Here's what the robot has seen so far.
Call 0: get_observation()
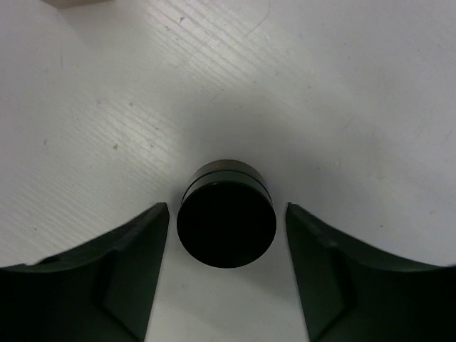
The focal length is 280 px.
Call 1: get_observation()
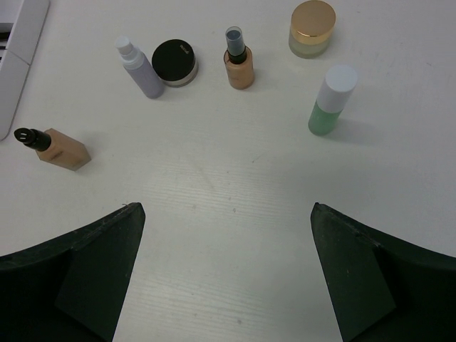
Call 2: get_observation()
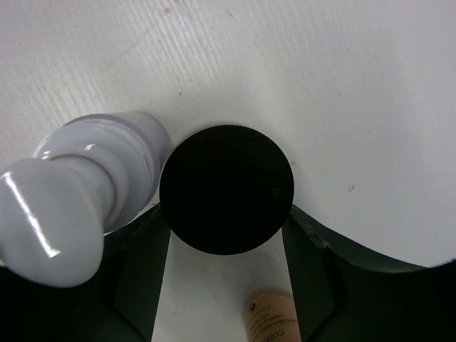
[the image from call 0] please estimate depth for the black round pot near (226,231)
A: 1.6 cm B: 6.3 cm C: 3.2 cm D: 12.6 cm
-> D
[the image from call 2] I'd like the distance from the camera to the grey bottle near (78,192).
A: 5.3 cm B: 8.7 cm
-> A
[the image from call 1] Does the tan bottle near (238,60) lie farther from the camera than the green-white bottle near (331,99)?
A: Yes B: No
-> A
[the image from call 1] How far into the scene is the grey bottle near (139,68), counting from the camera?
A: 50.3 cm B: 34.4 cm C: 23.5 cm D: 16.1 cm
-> B
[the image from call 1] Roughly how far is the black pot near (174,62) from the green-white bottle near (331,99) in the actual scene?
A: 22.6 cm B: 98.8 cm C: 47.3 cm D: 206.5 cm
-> A
